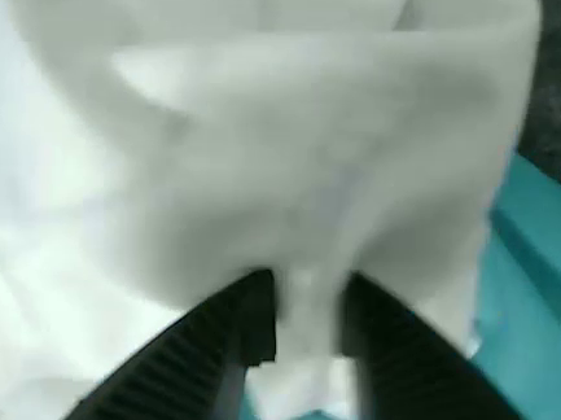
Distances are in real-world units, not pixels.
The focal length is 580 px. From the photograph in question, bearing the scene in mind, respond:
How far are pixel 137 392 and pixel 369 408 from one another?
0.141 ft

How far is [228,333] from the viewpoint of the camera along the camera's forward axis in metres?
0.13

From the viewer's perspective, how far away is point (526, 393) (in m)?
0.15

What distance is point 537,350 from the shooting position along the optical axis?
0.14 metres

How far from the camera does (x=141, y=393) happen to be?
0.366 ft

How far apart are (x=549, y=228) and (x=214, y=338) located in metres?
0.08

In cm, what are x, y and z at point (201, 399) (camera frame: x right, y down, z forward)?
(-1.5, 3.5, 11.1)

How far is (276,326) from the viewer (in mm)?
147

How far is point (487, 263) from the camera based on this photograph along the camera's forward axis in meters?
0.14

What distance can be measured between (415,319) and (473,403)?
0.03 m

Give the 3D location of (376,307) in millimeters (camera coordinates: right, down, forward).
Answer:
(22, 22, 134)

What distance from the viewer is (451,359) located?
0.380ft

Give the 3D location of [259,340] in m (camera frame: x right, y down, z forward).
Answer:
(-0.005, 0.031, 0.143)

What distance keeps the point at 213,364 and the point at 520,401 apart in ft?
0.27

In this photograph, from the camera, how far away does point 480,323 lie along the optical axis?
0.14m

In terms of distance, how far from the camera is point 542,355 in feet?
0.47
